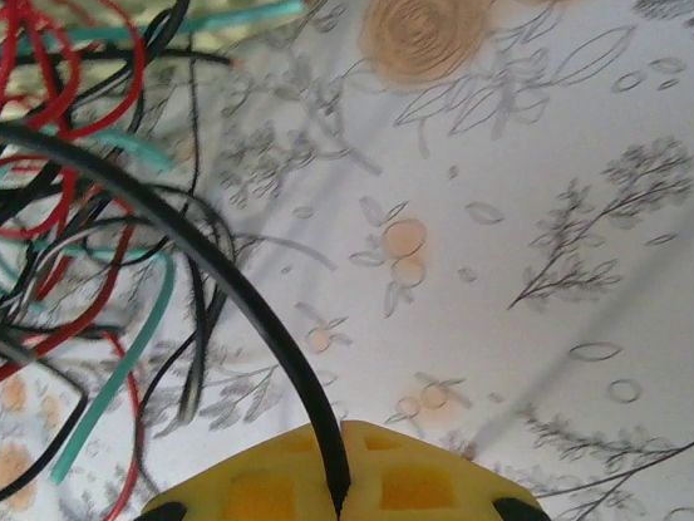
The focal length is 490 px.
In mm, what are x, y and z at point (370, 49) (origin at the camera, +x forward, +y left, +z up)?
(153, -7, 66)

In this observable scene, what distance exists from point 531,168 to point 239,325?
106 millimetres

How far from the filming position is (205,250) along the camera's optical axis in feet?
0.224

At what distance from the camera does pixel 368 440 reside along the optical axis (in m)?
0.082

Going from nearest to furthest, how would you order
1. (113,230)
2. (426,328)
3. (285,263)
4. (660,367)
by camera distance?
(660,367) < (426,328) < (285,263) < (113,230)

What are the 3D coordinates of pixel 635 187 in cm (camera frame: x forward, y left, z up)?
(12.2, -7.1, 1.8)

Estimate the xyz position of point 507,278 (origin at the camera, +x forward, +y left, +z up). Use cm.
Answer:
(13.4, -4.4, -0.5)

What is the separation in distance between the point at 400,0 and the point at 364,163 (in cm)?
5.1

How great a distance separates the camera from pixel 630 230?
0.123 metres

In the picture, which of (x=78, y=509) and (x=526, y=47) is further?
(x=78, y=509)

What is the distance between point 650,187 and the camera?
121mm

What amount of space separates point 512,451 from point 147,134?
0.171 m

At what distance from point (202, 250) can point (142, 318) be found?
13.8 cm

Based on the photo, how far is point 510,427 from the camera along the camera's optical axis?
0.435ft

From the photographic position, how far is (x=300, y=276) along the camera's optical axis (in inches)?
6.33

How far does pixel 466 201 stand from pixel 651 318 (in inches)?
2.14

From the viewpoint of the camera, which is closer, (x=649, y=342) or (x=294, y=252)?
(x=649, y=342)

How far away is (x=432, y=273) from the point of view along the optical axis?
143 millimetres

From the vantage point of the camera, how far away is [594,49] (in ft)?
0.417

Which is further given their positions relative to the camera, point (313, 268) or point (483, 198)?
point (313, 268)

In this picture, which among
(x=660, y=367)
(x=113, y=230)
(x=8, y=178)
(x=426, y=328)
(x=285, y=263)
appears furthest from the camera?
(x=8, y=178)

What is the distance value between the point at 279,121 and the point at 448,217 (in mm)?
68

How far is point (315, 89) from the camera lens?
16.1 cm
